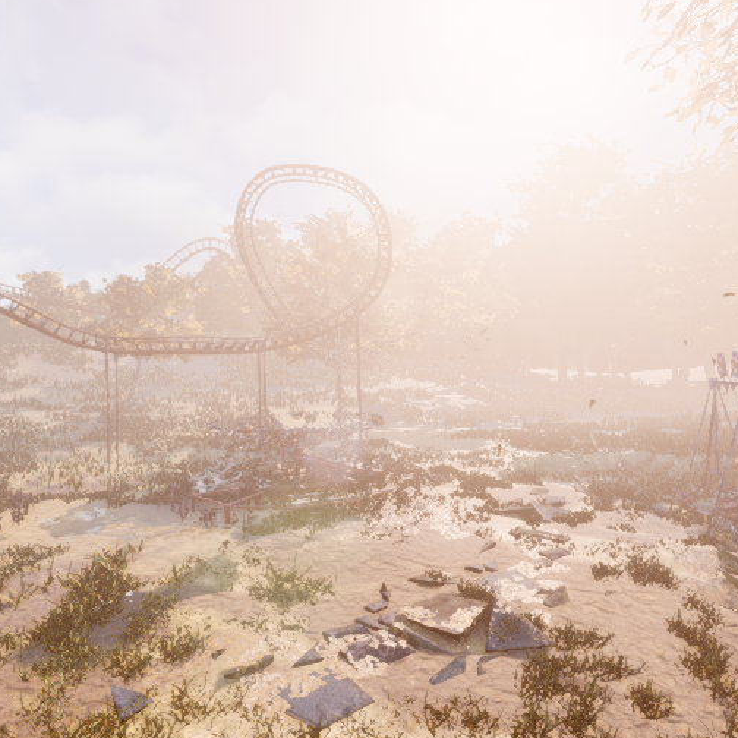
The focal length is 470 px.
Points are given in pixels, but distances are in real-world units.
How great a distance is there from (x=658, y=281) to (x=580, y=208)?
1707cm

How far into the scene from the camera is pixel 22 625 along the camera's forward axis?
12787mm

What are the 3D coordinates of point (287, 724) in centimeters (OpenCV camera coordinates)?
(-159, 698, 925)

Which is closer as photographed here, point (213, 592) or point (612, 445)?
point (213, 592)

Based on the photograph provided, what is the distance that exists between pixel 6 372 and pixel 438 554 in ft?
206

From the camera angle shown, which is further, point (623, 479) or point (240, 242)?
point (240, 242)

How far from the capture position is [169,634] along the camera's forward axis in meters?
12.1

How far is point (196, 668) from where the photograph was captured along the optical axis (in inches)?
418

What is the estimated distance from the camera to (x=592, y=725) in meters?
8.94

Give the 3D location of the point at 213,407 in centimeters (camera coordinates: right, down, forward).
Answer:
(-1776, 444, 5344)

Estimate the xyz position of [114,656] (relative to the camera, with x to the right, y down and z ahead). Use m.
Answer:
(-5.82, 6.59, 10.78)

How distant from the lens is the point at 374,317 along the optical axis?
45752 mm

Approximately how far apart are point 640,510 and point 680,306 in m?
52.3

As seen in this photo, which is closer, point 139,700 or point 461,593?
point 139,700

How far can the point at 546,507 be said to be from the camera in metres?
22.6

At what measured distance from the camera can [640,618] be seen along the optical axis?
502 inches

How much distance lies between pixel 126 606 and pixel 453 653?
30.0ft

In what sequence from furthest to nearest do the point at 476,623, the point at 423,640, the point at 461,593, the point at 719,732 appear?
1. the point at 461,593
2. the point at 476,623
3. the point at 423,640
4. the point at 719,732

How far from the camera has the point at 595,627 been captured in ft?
40.6

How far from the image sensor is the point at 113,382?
59.4 metres

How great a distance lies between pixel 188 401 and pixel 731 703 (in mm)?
55849

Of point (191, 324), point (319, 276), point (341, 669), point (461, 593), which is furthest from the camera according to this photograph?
point (191, 324)

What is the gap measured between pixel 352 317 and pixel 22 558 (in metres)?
26.4
